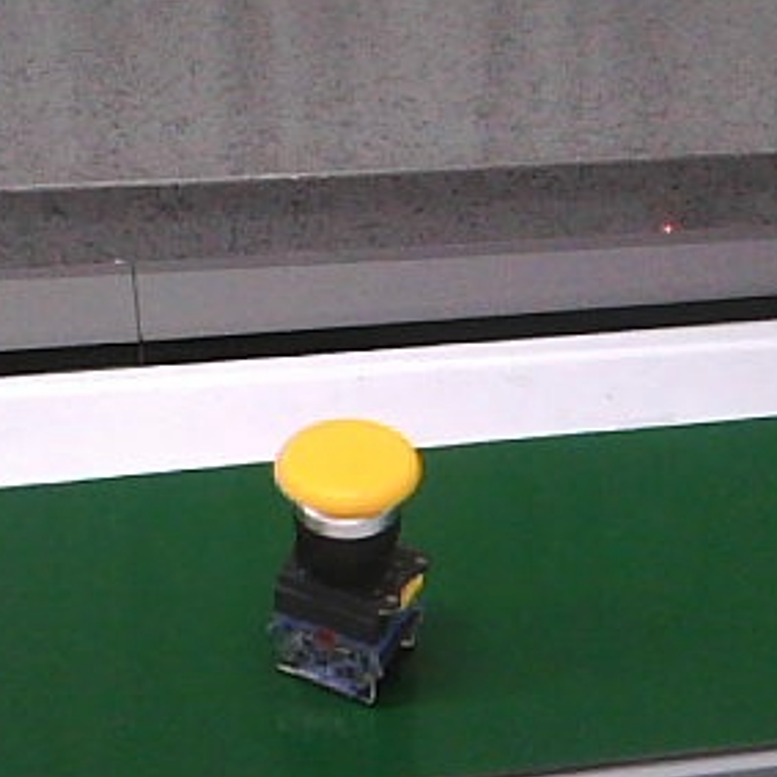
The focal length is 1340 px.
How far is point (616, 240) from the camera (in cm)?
64.8
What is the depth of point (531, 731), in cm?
37.4
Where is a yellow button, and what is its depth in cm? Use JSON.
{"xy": [341, 470], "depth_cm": 35.3}
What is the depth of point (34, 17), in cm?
74.2
